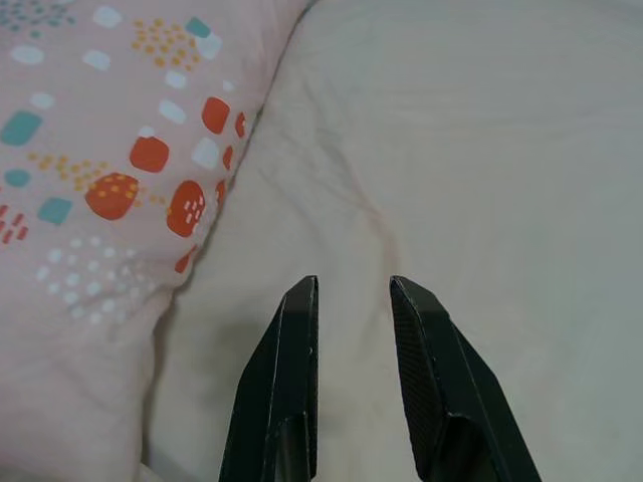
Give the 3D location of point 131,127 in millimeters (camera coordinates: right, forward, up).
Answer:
(-141, 302, 81)

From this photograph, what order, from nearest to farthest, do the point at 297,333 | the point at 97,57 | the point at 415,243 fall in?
the point at 297,333, the point at 97,57, the point at 415,243

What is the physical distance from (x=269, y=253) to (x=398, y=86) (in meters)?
0.289

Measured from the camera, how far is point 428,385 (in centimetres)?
7.7

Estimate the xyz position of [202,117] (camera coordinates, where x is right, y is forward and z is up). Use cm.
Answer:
(-10.1, 34.4, 10.0)

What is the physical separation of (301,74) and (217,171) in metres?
0.235

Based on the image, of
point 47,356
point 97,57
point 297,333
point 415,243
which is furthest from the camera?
point 415,243

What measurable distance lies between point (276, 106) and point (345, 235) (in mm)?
190

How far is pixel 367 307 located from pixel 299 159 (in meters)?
0.184

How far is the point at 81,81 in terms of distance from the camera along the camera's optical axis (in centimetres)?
29.8

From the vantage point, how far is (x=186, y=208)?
319 millimetres

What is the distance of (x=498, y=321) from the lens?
1.253 ft

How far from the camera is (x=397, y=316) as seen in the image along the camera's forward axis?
109 mm

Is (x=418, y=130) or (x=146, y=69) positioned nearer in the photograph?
(x=146, y=69)

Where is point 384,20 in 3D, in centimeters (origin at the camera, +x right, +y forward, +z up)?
(9.2, 59.8, 31.8)

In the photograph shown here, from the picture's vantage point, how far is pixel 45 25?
313 mm

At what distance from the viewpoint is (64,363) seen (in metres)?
0.240

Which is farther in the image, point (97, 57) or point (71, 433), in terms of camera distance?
point (97, 57)

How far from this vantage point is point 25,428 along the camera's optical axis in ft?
0.766

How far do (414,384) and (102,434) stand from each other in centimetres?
24.2

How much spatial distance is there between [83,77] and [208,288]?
195 mm

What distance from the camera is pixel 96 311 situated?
0.822 ft
